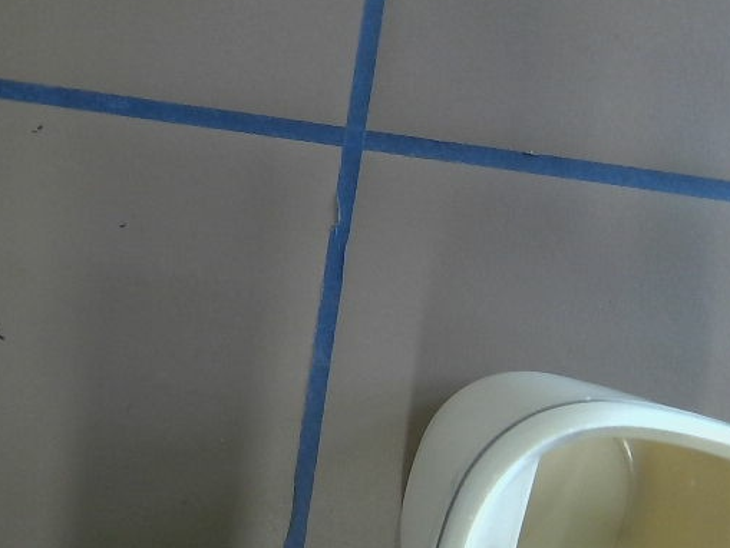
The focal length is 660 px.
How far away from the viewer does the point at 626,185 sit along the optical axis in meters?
0.343

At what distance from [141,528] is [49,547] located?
49mm

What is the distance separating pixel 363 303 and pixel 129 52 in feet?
0.571

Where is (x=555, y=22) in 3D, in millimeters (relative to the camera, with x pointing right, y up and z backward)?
(96, 127, -343)

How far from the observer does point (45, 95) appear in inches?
13.15

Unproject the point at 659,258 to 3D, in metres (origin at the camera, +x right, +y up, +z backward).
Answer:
(0.149, 0.007, -0.343)

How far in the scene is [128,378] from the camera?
33.3 cm

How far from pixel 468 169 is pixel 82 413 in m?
0.233

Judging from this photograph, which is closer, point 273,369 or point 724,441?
point 724,441

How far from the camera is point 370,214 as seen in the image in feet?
1.110

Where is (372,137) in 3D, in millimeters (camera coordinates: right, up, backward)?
(3, 69, -339)

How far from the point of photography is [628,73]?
34.4 centimetres

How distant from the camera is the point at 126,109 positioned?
1.100 feet

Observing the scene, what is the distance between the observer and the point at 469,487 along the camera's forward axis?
0.203 meters

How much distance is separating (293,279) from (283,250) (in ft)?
0.051

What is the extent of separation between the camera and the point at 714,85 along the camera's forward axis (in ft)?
1.132

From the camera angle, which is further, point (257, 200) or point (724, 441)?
point (257, 200)

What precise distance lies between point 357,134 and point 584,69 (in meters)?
0.119

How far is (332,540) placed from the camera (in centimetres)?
33.5

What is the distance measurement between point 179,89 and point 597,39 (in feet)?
0.696
